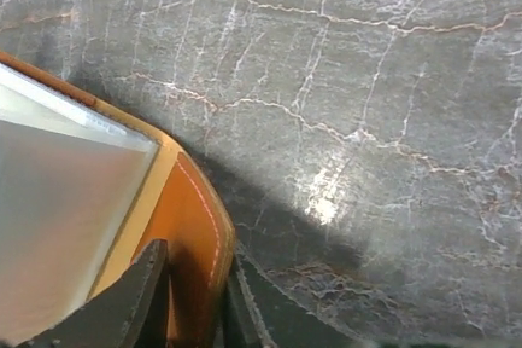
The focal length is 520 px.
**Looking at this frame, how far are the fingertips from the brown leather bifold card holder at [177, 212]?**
approximately 0.012 m

